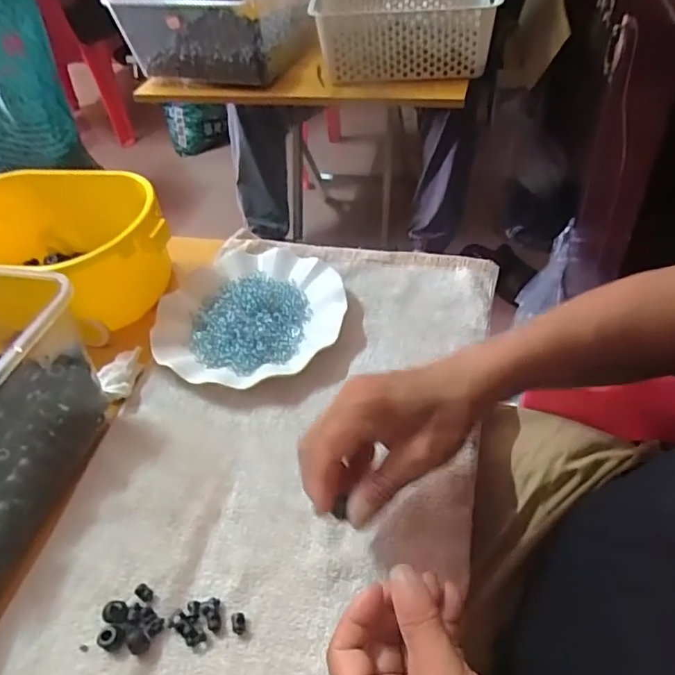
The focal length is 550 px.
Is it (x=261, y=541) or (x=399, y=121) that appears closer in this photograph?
(x=261, y=541)

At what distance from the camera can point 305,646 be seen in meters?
0.34

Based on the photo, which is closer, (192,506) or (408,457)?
(408,457)

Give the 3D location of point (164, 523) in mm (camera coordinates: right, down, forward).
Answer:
(-130, 141, 417)

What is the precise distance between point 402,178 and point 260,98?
63.5cm

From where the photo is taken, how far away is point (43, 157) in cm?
154.9

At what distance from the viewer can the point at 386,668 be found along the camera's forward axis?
0.30m

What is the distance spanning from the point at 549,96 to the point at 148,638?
64.15 inches

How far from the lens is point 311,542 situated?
390mm

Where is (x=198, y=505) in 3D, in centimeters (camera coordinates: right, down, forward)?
(-10.6, 13.0, 42.3)

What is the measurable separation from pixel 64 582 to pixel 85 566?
0.051 feet

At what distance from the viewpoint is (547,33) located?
1533 millimetres

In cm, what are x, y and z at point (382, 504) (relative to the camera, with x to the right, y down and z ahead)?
(2.8, 10.1, 32.4)

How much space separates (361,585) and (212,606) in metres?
0.10

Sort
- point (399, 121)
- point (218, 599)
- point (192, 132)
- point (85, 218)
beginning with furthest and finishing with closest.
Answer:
1. point (192, 132)
2. point (399, 121)
3. point (85, 218)
4. point (218, 599)

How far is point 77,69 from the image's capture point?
2.32m

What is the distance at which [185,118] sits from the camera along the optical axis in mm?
1855

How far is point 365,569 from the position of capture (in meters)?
0.37

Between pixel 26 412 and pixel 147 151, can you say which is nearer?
pixel 26 412

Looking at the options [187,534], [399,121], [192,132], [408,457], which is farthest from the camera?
[192,132]

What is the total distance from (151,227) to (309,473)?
313 mm

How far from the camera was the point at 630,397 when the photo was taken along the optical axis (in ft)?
1.56

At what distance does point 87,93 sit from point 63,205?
83.70 inches
